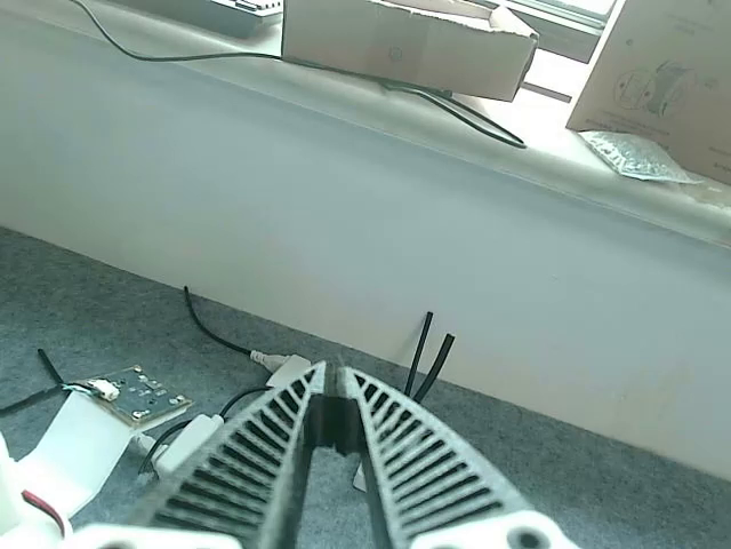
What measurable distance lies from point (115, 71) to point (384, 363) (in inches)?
14.28

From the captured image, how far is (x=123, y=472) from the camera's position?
379 mm

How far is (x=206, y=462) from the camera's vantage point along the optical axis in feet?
0.303

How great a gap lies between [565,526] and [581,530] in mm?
15

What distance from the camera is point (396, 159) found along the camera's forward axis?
0.419 metres

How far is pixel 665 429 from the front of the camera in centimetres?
50.6

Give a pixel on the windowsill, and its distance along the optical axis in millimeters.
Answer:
(548, 130), 405 millimeters

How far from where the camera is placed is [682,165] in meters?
0.410

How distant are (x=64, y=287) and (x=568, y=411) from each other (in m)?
0.520

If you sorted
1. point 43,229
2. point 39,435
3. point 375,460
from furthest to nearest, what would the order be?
point 43,229, point 39,435, point 375,460

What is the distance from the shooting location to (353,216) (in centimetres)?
45.9

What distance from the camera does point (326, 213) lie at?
1.519 ft

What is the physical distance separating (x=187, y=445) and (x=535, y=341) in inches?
12.31

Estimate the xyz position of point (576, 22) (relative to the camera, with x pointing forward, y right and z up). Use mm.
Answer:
(599, 227, 293)

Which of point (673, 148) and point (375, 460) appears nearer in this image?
point (375, 460)

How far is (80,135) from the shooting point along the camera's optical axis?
0.479m

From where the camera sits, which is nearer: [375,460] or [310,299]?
[375,460]

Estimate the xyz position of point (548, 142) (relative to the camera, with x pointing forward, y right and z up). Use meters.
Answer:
(0.384, 0.125, 0.099)
